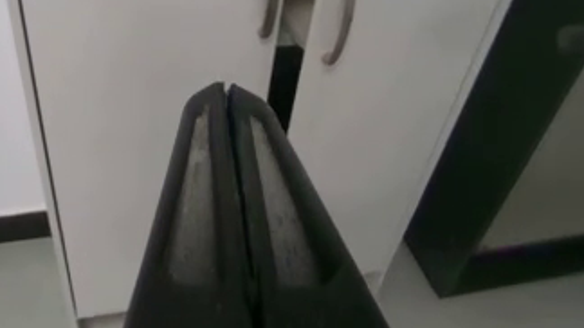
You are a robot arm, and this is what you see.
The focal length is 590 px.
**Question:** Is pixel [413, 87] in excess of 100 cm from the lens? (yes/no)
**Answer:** No.

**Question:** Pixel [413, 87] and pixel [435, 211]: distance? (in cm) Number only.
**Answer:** 46.6

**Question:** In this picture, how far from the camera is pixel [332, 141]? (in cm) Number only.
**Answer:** 76.6

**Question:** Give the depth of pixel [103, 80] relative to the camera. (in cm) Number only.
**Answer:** 56.7

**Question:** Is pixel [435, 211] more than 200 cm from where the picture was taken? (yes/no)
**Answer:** No.

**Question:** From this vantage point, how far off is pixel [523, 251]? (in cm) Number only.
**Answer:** 119.3

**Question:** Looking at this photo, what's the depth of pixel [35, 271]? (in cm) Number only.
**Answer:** 107.4

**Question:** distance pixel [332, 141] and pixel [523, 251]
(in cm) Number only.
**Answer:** 59.3

